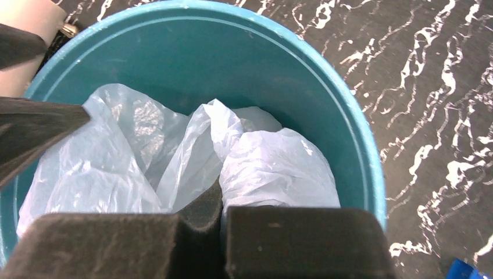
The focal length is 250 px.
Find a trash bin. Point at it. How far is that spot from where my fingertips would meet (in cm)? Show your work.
Where the fingertips would meet: at (233, 171), depth: about 14.9 cm
Trash bin: at (192, 52), depth: about 19.3 cm
Ahead = object depth - fingertip depth = 19.3 - 14.9 = 4.4 cm
Right of the fingertips: about -3.4 cm
Down from the fingertips: about -8.7 cm
Distance = sqrt(ahead^2 + right^2 + down^2) = sqrt(4.4^2 + (-3.4)^2 + (-8.7)^2) = 10.3 cm
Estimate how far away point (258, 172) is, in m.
0.107
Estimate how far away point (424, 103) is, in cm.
38.5
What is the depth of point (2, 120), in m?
0.118
